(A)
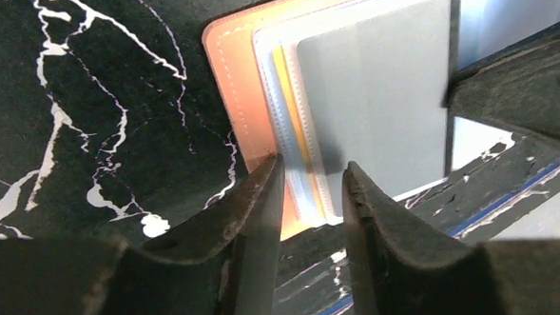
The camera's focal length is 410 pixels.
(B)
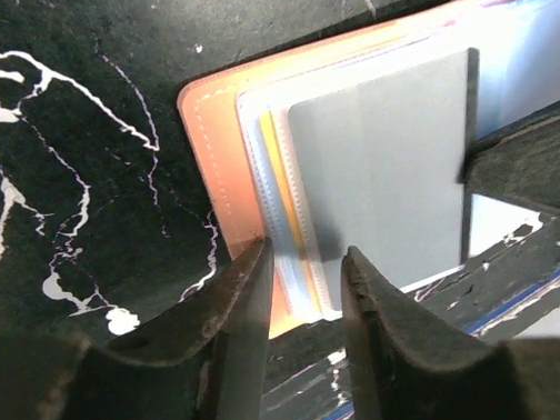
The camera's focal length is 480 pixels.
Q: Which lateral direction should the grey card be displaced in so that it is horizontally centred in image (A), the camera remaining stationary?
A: left
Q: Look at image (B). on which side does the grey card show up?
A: right
